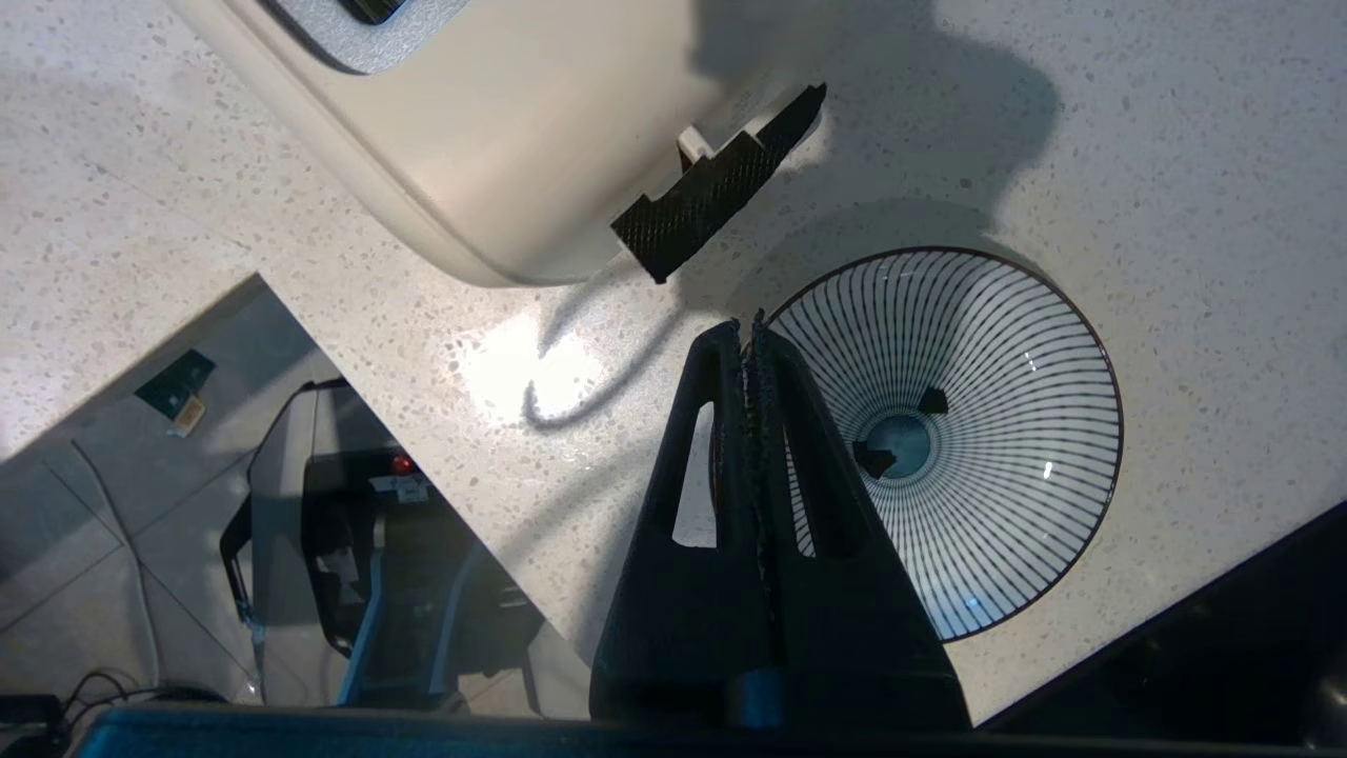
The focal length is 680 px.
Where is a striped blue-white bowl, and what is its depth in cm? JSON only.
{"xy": [951, 348], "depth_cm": 30.9}
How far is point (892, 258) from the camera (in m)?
0.288
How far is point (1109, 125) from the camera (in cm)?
30.2
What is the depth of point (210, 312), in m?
0.308
